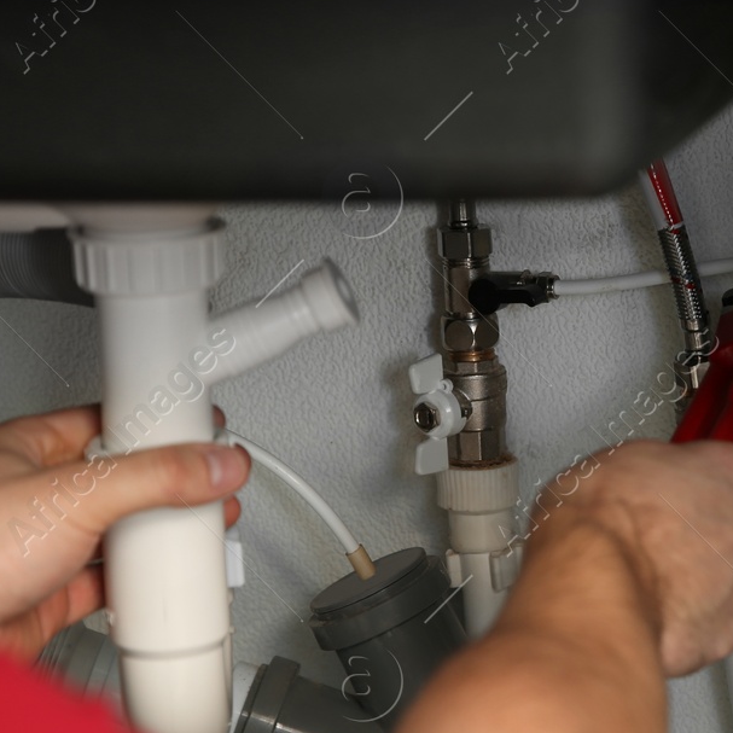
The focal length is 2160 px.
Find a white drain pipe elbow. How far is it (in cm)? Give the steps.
Pixel: (280, 321)
Edge pixels: (198, 374), (348, 283)
Size in pixels = √((348 − 198)² + (374 − 283)²) = 175 px
Real size ≈ 6.7 cm
Depth = focal length × real size ÷ size in pixels = 2160 × 6.7 ÷ 175 = 82.7 cm
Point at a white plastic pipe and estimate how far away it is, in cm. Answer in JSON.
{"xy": [175, 414], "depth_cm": 80.5}
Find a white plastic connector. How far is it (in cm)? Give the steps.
Pixel: (481, 536)
Edge pixels: (478, 466), (483, 633)
Size in pixels = √((483 − 478)² + (633 − 466)²) = 167 px
Real size ≈ 8.5 cm
Depth = focal length × real size ÷ size in pixels = 2160 × 8.5 ÷ 167 = 109.9 cm
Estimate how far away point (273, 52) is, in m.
0.637
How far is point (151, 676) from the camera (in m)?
0.813
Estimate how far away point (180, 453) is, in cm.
79.2
